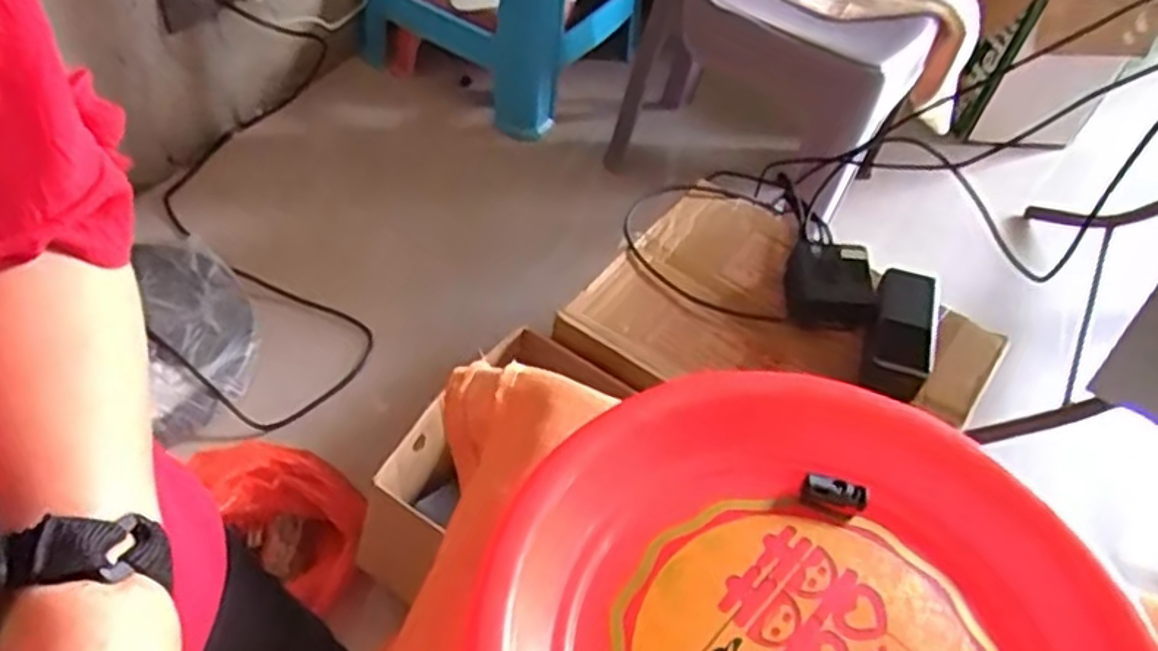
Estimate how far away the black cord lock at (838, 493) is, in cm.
36.9
